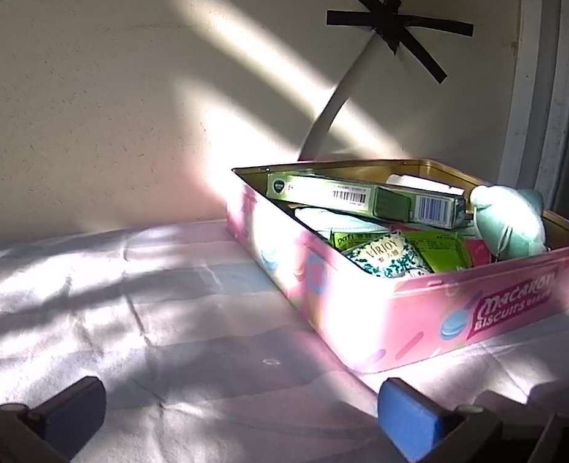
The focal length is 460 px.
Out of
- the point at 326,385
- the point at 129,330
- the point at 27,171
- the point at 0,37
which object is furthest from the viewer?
the point at 27,171

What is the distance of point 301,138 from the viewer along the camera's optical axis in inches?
21.87

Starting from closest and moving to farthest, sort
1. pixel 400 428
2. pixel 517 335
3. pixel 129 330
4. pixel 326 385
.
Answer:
pixel 400 428 → pixel 326 385 → pixel 129 330 → pixel 517 335

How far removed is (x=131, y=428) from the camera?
234 millimetres

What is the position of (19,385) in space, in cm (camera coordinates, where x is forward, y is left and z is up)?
(25.2, 17.3, -9.9)

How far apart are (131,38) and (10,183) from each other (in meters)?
0.210

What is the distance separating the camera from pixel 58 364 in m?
0.277

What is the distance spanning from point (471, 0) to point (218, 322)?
1.830 ft

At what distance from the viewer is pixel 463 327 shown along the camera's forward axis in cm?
31.5

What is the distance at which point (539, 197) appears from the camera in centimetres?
37.2

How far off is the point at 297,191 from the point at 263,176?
0.108 m

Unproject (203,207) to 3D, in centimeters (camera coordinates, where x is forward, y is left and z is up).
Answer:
(54.5, 9.8, 2.9)

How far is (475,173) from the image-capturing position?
0.678 meters

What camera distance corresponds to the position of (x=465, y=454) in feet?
0.246

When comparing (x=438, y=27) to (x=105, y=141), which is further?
(x=438, y=27)

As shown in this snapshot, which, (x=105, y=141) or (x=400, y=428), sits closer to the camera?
(x=400, y=428)

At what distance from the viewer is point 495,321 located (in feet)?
1.085

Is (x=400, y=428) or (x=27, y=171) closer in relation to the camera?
(x=400, y=428)

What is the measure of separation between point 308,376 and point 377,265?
0.092 metres

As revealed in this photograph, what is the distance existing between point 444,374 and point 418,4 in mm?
468

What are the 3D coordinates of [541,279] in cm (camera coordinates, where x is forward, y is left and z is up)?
(34.0, -21.7, -3.5)

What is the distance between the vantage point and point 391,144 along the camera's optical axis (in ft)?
1.983

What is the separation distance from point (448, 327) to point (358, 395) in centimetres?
8.7
